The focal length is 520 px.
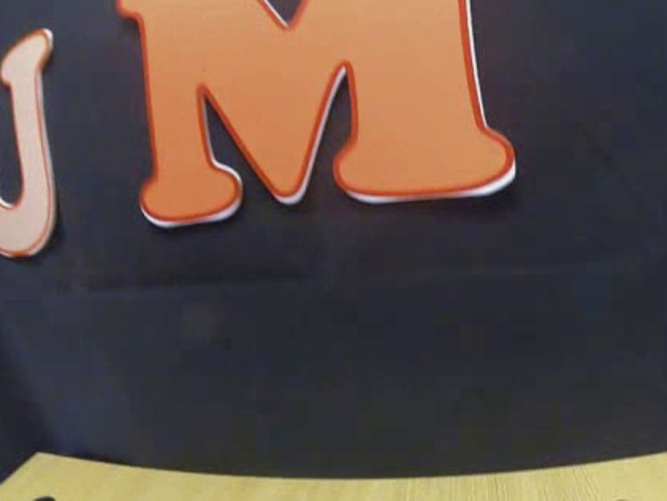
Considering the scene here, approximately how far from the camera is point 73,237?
1.704 ft

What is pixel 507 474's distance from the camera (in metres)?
0.491

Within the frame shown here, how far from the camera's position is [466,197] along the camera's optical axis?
15.77 inches

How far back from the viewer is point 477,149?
0.385 meters

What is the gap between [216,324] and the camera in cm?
50.3

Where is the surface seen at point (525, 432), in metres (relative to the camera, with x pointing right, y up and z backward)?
(0.197, -0.218, -0.474)

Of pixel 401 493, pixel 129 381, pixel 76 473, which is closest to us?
pixel 401 493

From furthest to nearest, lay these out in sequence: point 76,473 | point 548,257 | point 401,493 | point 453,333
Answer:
point 76,473 → point 401,493 → point 453,333 → point 548,257

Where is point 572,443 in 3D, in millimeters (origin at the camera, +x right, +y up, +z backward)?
(253, -239, -469)

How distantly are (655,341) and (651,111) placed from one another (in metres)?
0.248

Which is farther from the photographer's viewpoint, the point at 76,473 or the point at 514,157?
the point at 76,473

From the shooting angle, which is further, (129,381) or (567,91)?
(129,381)

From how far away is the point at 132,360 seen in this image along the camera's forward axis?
55.2 centimetres

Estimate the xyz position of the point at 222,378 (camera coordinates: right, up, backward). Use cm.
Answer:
(-12.6, -15.2, -52.8)

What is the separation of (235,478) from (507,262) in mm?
457

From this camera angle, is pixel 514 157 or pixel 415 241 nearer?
pixel 514 157

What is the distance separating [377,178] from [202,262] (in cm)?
19.4

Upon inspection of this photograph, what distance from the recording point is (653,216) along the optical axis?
14.34 inches

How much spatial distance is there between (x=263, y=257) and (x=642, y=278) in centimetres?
34.4

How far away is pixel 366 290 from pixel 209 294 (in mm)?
159

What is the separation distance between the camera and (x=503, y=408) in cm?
46.7

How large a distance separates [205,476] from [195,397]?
0.499 ft

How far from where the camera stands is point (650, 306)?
0.392 metres
